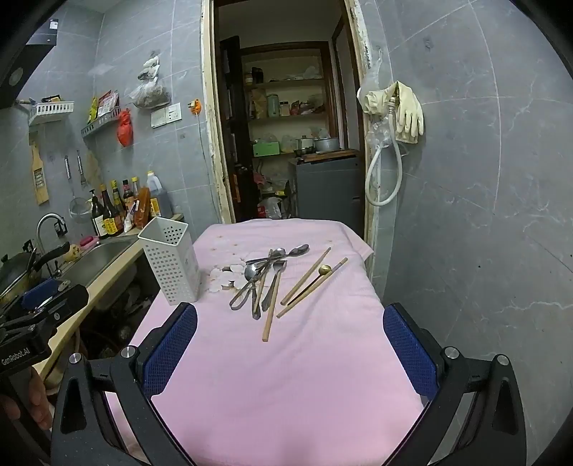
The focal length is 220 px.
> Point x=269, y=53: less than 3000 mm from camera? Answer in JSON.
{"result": true}
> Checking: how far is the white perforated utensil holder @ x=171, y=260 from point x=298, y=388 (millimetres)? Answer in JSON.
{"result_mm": 315}
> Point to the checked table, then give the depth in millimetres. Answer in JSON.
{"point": null, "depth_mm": null}
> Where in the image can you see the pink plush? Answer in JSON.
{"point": null}
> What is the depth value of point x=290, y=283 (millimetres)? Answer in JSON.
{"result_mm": 464}
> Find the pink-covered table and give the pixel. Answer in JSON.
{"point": [287, 358]}
